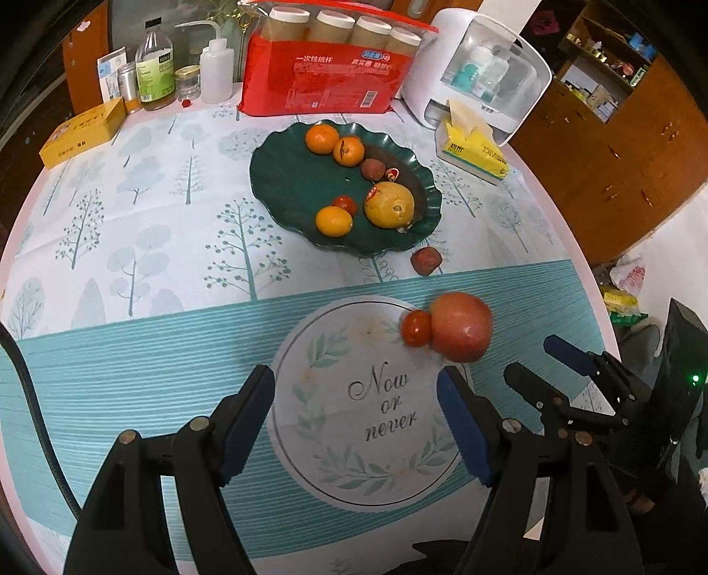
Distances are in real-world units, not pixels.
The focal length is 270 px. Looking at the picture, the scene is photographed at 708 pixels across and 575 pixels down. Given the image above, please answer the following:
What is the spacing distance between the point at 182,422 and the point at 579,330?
56.7 centimetres

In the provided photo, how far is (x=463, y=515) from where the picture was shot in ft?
0.637

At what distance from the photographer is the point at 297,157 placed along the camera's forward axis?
0.315m

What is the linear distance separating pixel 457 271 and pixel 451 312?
0.360 ft

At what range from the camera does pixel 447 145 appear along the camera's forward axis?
0.390m

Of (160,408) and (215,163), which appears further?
(215,163)

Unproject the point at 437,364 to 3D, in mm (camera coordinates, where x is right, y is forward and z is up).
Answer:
(84, 256, -64)

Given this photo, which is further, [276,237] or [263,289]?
[276,237]

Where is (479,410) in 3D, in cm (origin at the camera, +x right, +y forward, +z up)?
(4.3, 8.0, -3.8)

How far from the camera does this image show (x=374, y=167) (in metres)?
0.306

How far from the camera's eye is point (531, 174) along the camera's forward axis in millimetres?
542

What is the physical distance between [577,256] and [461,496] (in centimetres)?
54.8

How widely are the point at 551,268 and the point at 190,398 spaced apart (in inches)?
21.48

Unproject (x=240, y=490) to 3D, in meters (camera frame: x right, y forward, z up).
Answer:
(-0.090, 0.165, -0.152)

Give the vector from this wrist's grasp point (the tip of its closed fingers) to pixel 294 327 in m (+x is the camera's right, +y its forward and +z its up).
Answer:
(-0.051, 0.104, 0.010)

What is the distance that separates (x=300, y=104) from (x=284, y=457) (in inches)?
18.61

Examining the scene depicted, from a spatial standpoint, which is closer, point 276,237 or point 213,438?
point 213,438

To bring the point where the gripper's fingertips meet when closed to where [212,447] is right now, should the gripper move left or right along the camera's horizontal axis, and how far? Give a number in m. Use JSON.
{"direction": "left", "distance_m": 0.042}

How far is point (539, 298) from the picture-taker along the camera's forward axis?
0.344 meters

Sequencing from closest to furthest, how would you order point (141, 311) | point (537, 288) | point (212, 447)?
point (212, 447), point (141, 311), point (537, 288)

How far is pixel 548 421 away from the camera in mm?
121

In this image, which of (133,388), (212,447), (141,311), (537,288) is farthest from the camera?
(537,288)

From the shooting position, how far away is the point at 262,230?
0.266m

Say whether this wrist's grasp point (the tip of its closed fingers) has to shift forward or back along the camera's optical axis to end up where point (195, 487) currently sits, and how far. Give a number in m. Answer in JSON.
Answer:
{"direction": "back", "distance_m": 0.083}

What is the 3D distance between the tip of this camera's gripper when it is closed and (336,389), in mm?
101

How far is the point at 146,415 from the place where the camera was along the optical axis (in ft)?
0.541

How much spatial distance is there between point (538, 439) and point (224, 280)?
0.835 ft
